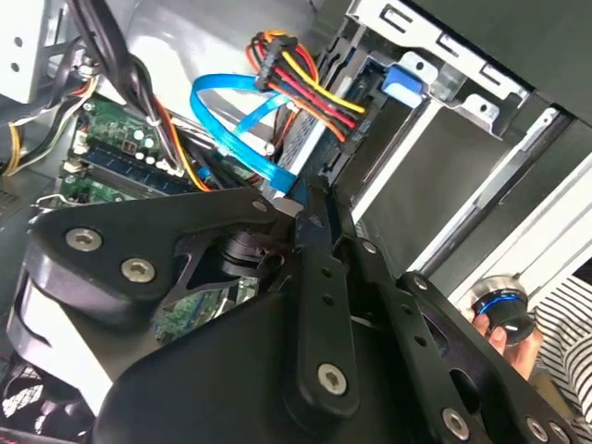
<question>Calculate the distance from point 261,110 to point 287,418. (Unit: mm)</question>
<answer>216 mm.</answer>
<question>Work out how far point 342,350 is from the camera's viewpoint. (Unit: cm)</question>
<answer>7.0 cm.</answer>
